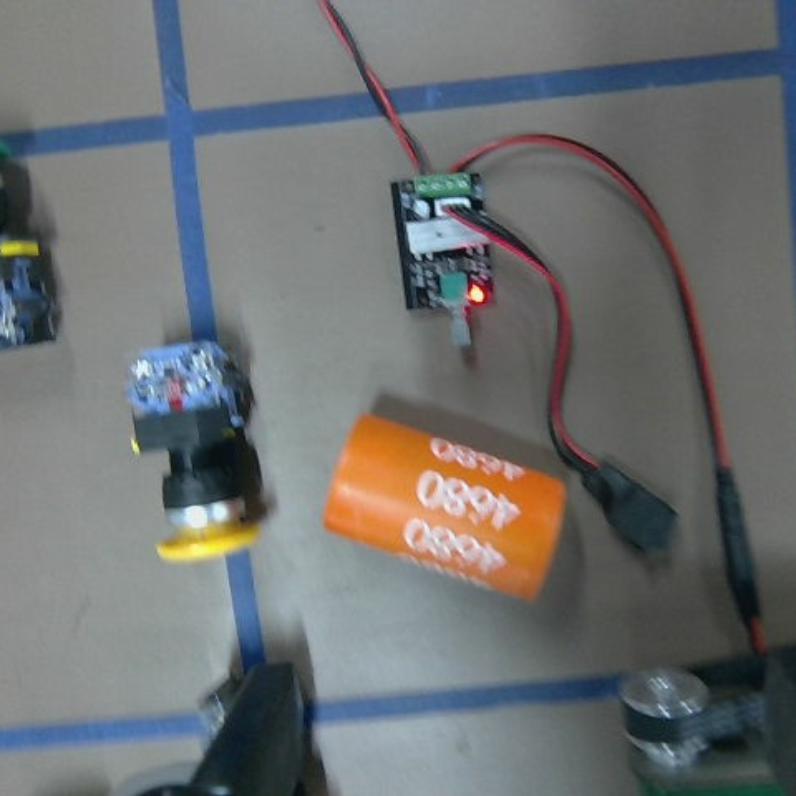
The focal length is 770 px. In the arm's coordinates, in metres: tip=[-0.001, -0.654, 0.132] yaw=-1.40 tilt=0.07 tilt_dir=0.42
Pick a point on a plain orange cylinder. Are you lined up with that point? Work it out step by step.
Plain orange cylinder: pixel (471, 514)
Going straight down, the gripper lands at: (508, 552)
Offset right in the picture ~ -0.013 m
Offset up in the picture ~ 0.013 m
Picture right, in the arm's axes = (cos(yaw), sin(yaw)) = (cos(-1.40), sin(-1.40)) = (0.170, -0.985)
Picture up, in the arm's axes = (-sin(yaw), cos(yaw)) = (0.985, 0.170)
Move = offset right * picture right + offset up * picture up = -0.013 * (0.170, -0.985) + 0.013 * (0.985, 0.170) = (0.011, 0.015) m
Target = tip + move = (-0.001, -0.654) + (0.011, 0.015) = (0.010, -0.639) m
Distance to move = sqrt(0.011**2 + 0.015**2) = 0.019 m
Lined up (within 0.02 m)? 0.019 < 0.02, so yes
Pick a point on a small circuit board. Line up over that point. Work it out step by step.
Small circuit board: pixel (438, 247)
Going straight down, the gripper lands at: (508, 552)
Offset right in the picture ~ -0.024 m
Offset up in the picture ~ 0.111 m
Picture right, in the arm's axes = (cos(yaw), sin(yaw)) = (cos(-1.40), sin(-1.40)) = (0.170, -0.985)
Picture up, in the arm's axes = (-sin(yaw), cos(yaw)) = (0.985, 0.170)
Move = offset right * picture right + offset up * picture up = -0.024 * (0.170, -0.985) + 0.111 * (0.985, 0.170) = (0.105, 0.043) m
Target = tip + move = (-0.001, -0.654) + (0.105, 0.043) = (0.104, -0.611) m
Distance to move = sqrt(0.105**2 + 0.043**2) = 0.113 m
Lined up already (within 0.02 m)? 0.113 >= 0.02, so no
